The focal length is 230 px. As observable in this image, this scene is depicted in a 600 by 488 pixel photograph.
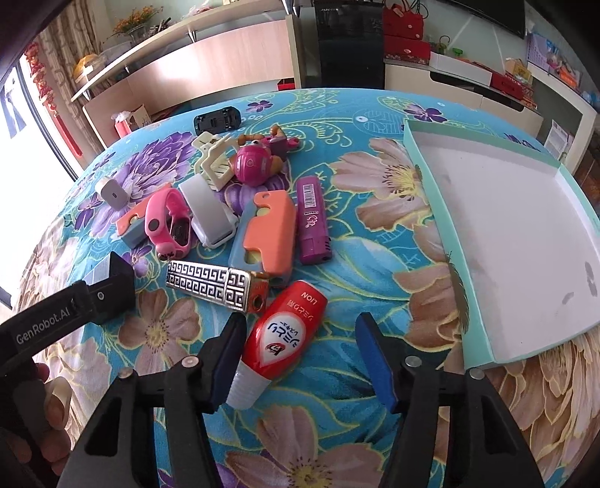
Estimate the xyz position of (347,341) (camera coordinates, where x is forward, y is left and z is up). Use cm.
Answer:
(11.7, -2.6, -4.5)

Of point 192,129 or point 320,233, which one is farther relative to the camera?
point 192,129

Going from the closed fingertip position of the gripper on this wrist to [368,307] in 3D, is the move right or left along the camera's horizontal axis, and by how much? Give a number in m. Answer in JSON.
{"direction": "right", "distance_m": 0.039}

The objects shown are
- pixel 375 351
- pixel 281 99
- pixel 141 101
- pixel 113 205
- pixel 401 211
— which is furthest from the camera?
pixel 141 101

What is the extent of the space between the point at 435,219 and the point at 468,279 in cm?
6.8

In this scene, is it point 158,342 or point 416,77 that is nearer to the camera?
point 158,342

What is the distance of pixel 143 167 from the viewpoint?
0.863ft

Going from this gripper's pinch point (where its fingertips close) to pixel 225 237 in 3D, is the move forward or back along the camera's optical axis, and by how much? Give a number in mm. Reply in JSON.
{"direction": "forward", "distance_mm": 30}

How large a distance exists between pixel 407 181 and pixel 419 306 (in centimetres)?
11.6

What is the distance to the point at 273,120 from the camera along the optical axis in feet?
0.856

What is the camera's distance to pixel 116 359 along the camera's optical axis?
0.119m

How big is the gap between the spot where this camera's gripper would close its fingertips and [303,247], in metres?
0.047

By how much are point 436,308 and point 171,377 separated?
0.456 ft

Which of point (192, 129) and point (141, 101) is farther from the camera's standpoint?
point (141, 101)

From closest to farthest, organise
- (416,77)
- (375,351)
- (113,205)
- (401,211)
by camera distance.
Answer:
(375,351) → (401,211) → (113,205) → (416,77)

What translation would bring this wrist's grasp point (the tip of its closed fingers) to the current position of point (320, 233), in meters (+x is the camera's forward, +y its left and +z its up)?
(0.020, -0.013, 0.053)

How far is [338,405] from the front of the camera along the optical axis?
0.324 ft

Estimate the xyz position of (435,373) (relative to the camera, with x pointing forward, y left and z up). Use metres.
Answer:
(0.063, -0.048, -0.040)

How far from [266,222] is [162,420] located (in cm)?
14.8

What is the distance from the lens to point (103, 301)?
11.4 cm

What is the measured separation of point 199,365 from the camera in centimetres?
7.1

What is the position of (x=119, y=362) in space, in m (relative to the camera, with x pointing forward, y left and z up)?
(0.118, 0.132, -0.077)

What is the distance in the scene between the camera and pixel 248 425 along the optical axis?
0.096m

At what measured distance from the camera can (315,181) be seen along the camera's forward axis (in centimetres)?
17.9

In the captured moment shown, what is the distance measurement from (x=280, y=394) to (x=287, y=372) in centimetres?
1.3

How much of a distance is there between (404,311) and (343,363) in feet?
0.150

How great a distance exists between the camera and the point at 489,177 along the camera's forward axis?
0.559ft
